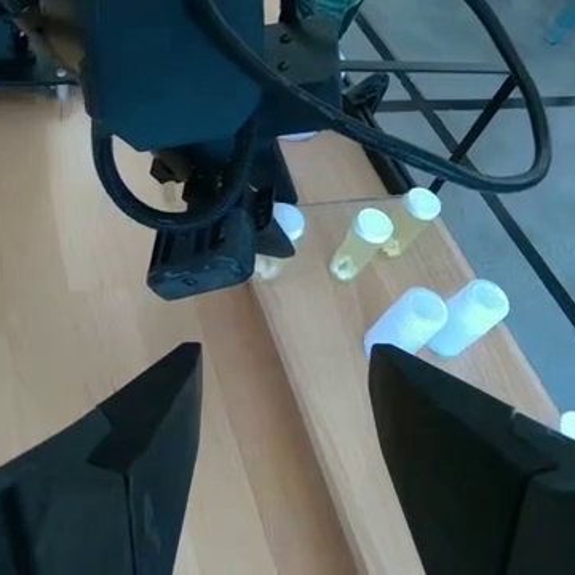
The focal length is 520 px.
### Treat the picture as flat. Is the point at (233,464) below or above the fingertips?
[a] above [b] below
b

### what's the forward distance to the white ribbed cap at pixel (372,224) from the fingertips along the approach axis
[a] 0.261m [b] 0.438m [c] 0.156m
a

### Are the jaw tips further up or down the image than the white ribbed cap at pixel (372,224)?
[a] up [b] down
b

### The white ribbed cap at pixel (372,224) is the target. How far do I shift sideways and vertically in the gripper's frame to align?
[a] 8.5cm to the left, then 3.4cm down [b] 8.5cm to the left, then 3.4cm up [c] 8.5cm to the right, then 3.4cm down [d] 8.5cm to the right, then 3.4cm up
c

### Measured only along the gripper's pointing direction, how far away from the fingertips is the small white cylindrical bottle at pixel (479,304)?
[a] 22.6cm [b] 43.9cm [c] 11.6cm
a

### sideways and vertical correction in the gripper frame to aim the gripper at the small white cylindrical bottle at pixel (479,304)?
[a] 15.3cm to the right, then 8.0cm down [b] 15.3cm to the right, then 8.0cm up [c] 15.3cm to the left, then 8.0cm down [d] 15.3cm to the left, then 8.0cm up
a

